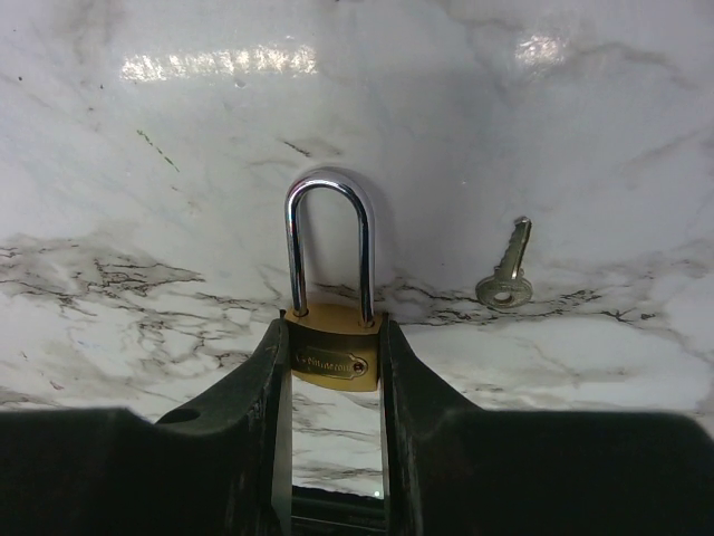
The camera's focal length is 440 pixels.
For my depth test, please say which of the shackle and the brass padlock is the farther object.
the brass padlock

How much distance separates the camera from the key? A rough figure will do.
13 centimeters

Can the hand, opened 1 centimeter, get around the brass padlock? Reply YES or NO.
NO

